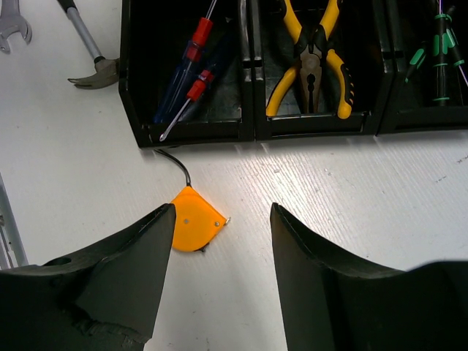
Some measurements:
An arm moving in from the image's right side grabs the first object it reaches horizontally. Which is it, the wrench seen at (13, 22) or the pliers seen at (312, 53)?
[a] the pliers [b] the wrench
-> [a] the pliers
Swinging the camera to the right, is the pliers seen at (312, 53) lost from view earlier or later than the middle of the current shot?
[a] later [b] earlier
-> [a] later
